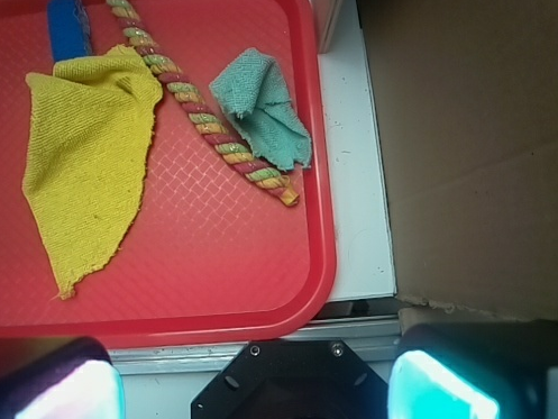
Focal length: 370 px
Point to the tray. x=241, y=289
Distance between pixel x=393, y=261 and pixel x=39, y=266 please 292 mm
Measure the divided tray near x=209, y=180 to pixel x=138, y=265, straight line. no divided tray visible
